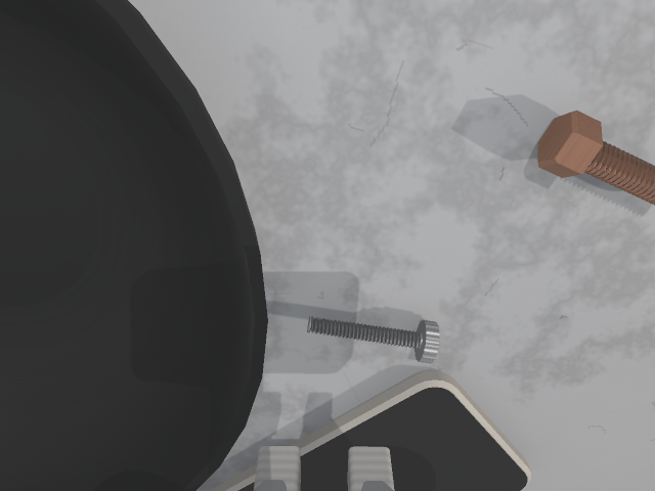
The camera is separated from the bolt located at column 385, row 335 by seven inches.
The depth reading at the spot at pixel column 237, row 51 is six inches.
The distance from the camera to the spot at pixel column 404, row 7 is six inches.
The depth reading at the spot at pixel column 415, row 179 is seven inches.
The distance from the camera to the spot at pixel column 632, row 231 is seven inches.
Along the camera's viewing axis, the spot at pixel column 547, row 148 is six inches out.
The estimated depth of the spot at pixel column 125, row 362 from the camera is seven inches.
